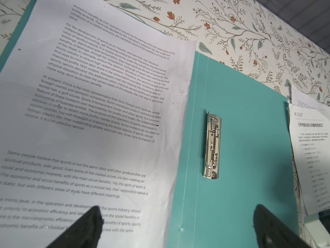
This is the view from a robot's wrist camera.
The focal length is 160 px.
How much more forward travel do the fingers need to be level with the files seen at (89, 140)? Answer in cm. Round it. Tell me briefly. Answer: The axial distance from the jaws to the files seen at (89, 140) is 9 cm.
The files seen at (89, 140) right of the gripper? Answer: No
